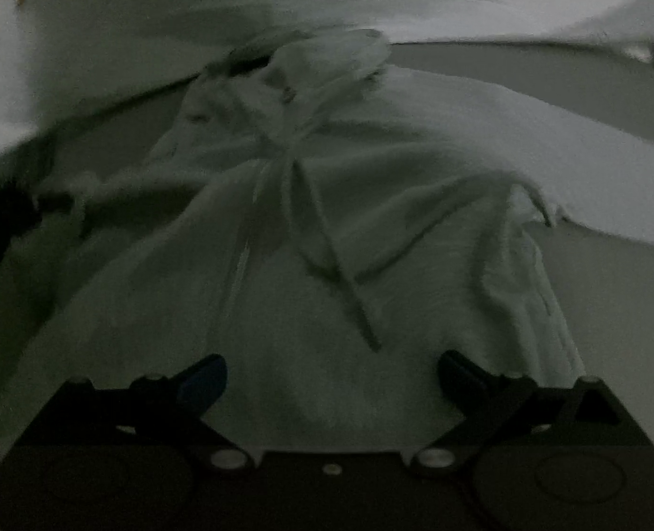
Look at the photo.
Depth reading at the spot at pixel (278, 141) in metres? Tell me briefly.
Depth: 0.255 metres.

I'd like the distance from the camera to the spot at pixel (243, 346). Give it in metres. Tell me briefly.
Roughly 0.170 metres.

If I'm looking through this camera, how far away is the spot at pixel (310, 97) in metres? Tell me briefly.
Roughly 0.296 metres.

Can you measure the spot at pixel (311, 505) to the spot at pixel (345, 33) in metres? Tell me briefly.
About 0.420 metres, straight-line.

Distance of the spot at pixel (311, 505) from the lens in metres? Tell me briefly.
Roughly 0.044 metres from the viewpoint.

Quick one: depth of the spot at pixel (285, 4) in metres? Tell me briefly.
That's 0.357 metres.

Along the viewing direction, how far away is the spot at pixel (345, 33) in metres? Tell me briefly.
0.337 metres, roughly.

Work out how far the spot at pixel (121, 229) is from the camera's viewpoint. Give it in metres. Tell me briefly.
I'd say 0.237 metres.

